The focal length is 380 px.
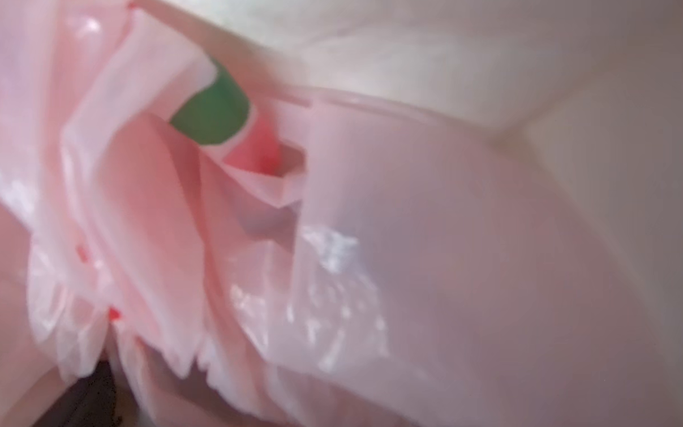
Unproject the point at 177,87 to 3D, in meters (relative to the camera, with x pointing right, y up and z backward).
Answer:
(-0.025, 0.018, -0.052)

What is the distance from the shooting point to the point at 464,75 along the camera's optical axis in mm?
63

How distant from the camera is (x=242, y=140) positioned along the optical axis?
62mm

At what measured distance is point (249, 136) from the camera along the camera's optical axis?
0.06 metres

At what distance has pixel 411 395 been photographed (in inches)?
2.74

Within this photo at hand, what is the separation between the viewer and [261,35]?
54mm

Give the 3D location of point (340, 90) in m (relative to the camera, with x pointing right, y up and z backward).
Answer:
(0.000, 0.020, -0.065)

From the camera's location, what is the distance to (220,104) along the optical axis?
0.06m

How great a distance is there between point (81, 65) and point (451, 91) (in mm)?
58

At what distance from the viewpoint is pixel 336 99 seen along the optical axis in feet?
0.21

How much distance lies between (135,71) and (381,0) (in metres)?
0.04

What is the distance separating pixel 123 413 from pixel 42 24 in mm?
81

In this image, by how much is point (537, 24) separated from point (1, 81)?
0.247ft

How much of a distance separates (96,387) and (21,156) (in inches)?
2.16

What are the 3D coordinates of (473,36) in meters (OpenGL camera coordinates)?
(0.018, 0.023, -0.056)

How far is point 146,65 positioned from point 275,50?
2.0 centimetres

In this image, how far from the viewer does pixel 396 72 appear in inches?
2.43

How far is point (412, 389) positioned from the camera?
0.227ft
